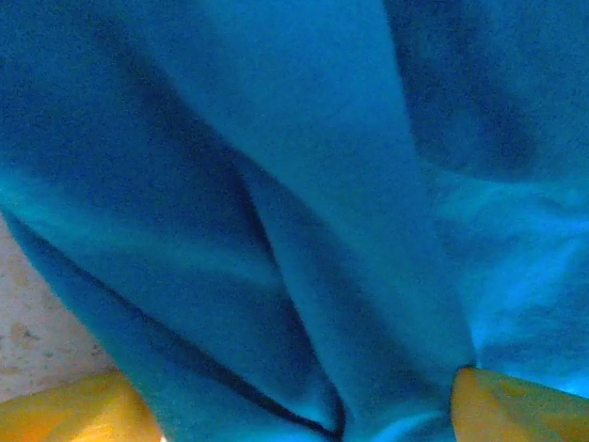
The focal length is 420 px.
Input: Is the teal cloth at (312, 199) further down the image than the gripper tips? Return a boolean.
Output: false
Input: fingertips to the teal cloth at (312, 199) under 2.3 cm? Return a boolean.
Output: false
